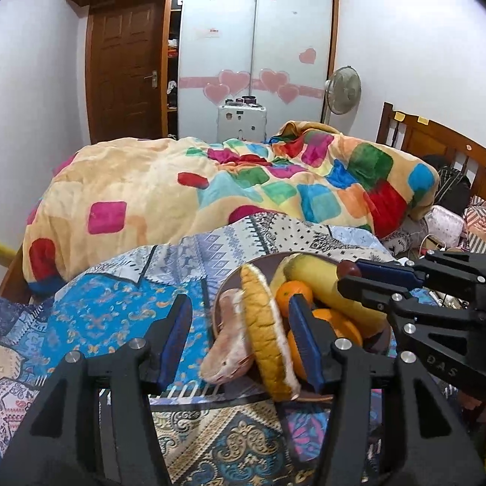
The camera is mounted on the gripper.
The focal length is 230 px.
<question>how wide is the pomelo wedge at 263,333, more than 1 cm?
1. No
2. Yes</question>
<answer>2</answer>
<question>the depth at the pomelo wedge at 263,333?
1. 8.3 cm
2. 14.5 cm</question>
<answer>2</answer>
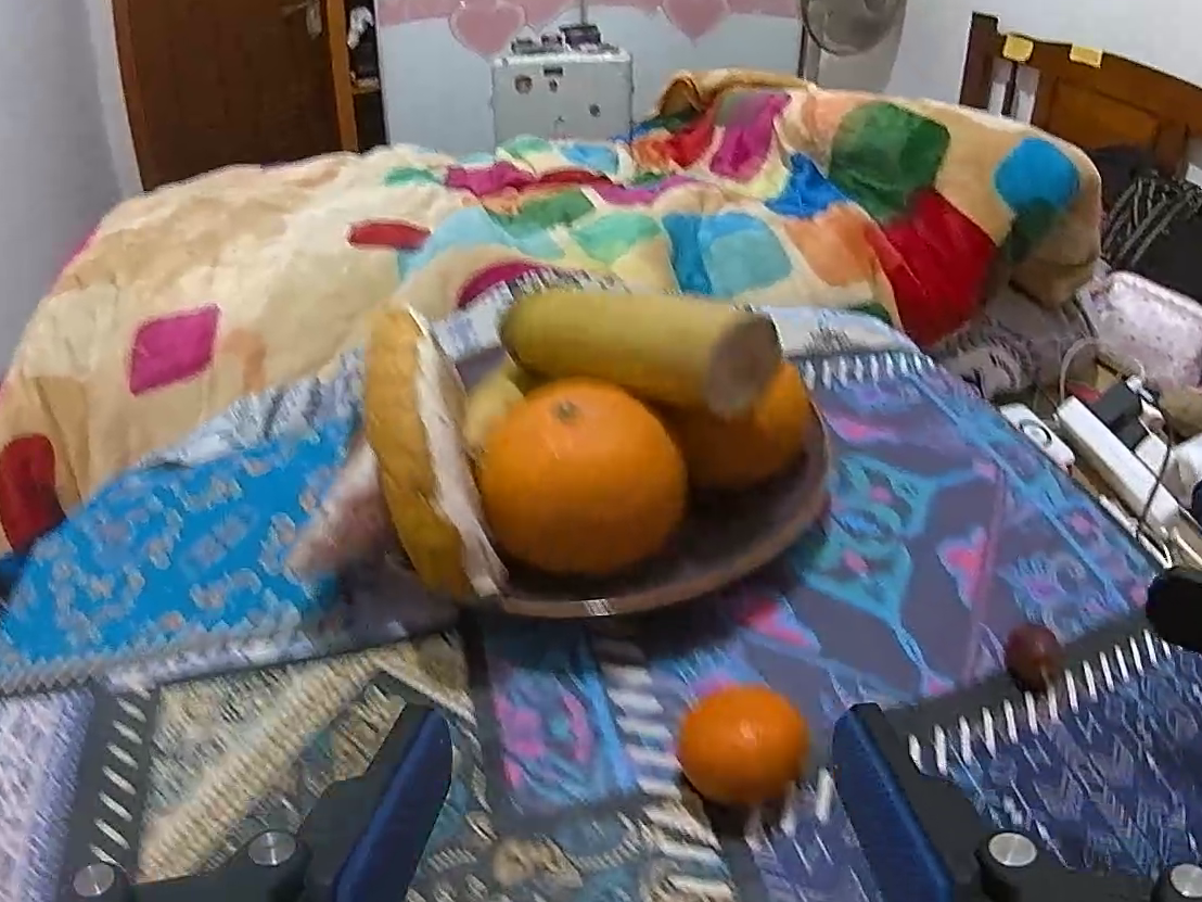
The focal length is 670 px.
<question>how wide is the small orange at 743,745, more than 6 cm?
1. Yes
2. No</question>
<answer>2</answer>
<question>the depth at the banana-like yellow fruit at 643,348?
1. 75.8 cm
2. 20.2 cm
3. 48.8 cm
4. 31.4 cm</question>
<answer>2</answer>
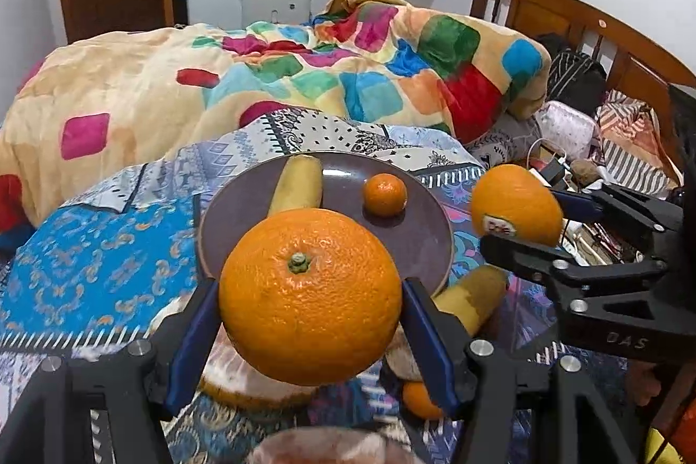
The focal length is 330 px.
<question>the depth at the brown plate at 422,244?
1. 10.3 cm
2. 24.2 cm
3. 15.8 cm</question>
<answer>2</answer>
